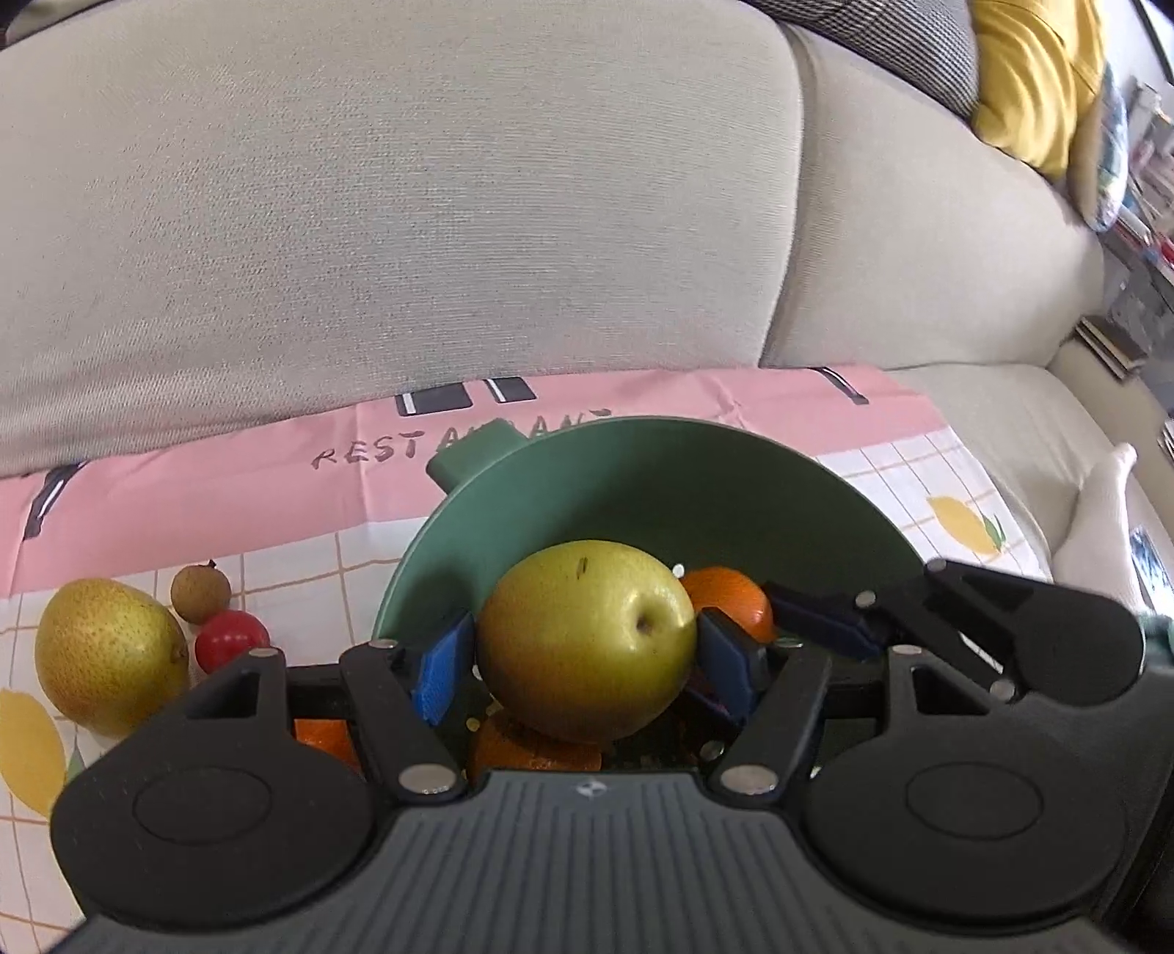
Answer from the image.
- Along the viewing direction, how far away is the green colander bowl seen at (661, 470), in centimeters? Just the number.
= 20.6
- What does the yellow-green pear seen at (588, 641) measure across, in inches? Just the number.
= 2.2
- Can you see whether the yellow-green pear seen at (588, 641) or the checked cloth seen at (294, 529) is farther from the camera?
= checked cloth
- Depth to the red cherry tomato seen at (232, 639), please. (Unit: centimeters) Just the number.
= 16.5
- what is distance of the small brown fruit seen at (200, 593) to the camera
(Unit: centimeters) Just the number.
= 17.6
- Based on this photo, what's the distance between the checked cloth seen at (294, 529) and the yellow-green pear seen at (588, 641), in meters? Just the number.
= 0.171
